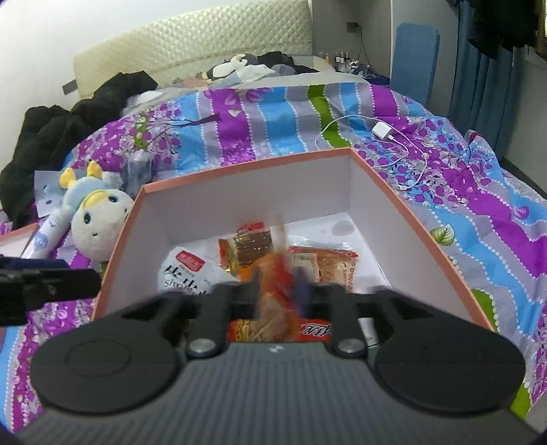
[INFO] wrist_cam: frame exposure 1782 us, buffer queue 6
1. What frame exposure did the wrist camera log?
The log gives a frame exposure of 1782 us.
2. Which object, the spot at (x=410, y=219) or the surface at (x=293, y=120), has more distance to the camera?
surface at (x=293, y=120)
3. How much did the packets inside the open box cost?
I can't tell their price from the photo.
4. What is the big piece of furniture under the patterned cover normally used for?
Sleeping or resting
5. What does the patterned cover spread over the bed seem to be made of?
Fabric
